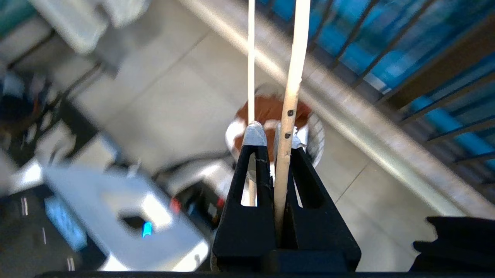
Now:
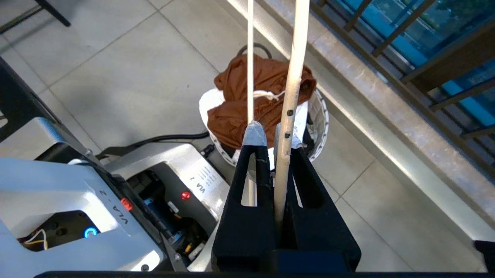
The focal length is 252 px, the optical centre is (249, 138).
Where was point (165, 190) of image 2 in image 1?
[205, 197]
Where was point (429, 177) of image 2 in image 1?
[411, 174]
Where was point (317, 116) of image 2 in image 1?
[315, 134]
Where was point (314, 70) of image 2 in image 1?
[309, 98]
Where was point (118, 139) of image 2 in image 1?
[162, 160]
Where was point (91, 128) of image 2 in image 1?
[140, 154]
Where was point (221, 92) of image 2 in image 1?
[242, 122]
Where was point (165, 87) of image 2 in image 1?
[195, 117]
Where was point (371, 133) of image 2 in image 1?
[362, 142]
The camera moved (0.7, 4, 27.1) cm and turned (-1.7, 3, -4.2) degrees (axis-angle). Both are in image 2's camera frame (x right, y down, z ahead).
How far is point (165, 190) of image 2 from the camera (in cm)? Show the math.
Match in image 1: (205, 197)
Lens distortion: small
Corrected for the turn = (205, 197) rotated by (1.7, -3, 4.2) degrees = (188, 186)
Shift in x = 188 - 165 = 23 px
Pixels from centre = 188 - 249 = -61 px
Depth = (focal length · move right - pixels from centre · move ahead) / shift = (252 · 0.7 - (-61) · 27.1) / 23 = (176.4 - (-1653.1)) / 23 = 1829.5 / 23 = 79.5 cm
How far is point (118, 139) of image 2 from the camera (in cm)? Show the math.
Match in image 1: (162, 160)
Lens distortion: small
Corrected for the turn = (162, 160) rotated by (1.7, -3, 4.2) degrees = (146, 146)
Shift in x = 146 - 118 = 28 px
Pixels from centre = 146 - 249 = -103 px
Depth = (focal length · move right - pixels from centre · move ahead) / shift = (252 · 0.7 - (-103) · 27.1) / 28 = (176.4 - (-2791.3)) / 28 = 2967.7 / 28 = 106.0 cm
